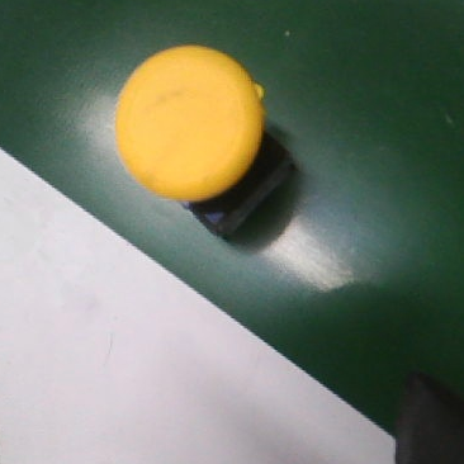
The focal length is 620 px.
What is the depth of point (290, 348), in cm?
21.8
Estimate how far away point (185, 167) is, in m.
0.15
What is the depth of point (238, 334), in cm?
29.0
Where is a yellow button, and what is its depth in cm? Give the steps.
Location: (189, 117)
Edge pixels: (170, 196), (207, 49)
Size in the image = sqrt((207 - 170)^2 + (196 - 49)^2) = 152 px
Physical size ≈ 3.7 cm
Distance from the camera = focal length * physical size / size in the image = 620 * 3.7 / 152 = 15.1 cm
